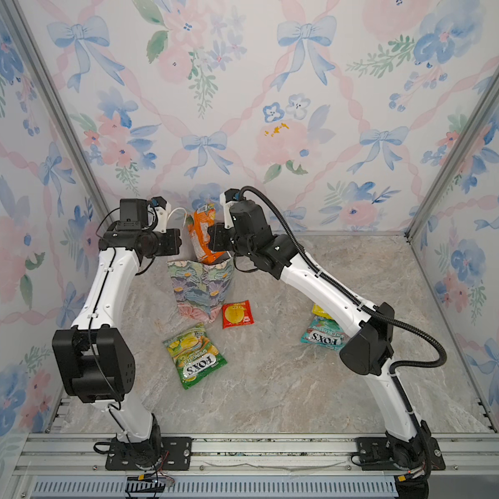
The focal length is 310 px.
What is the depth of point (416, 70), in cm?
82.6
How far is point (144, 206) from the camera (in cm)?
68.9
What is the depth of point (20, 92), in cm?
75.9
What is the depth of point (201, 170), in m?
1.057
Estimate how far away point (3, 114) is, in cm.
69.7
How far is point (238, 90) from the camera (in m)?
0.875
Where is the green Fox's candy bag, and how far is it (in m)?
(196, 357), 0.882 m
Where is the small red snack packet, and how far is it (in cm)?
(235, 314), 98.9 cm
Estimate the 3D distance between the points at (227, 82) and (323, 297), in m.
0.656
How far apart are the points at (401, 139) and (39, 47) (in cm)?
103.5
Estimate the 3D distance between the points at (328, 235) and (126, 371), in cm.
94.1
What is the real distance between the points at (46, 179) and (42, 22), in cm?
36.6
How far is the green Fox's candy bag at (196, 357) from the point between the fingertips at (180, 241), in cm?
33.2
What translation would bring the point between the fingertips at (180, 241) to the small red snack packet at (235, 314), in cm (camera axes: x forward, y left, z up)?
11.5, -15.3, -22.4
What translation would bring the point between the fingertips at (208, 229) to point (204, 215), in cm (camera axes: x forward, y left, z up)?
0.3, 1.0, 3.8
